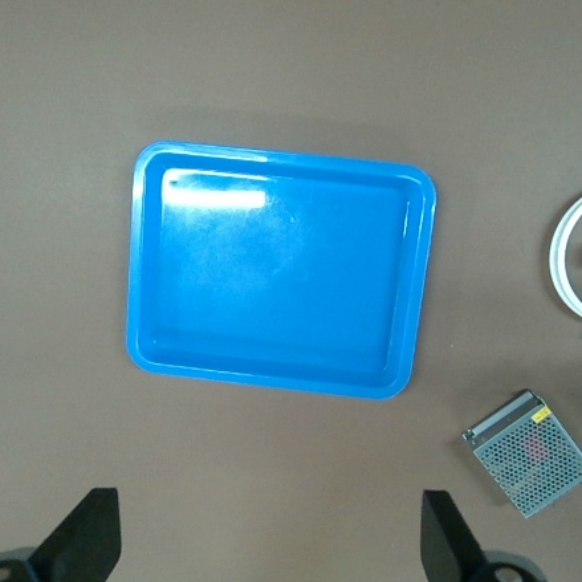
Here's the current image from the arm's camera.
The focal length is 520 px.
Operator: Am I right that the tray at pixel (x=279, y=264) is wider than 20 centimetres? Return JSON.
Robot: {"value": true}
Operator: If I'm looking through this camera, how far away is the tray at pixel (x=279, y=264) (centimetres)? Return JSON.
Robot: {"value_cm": 60.5}
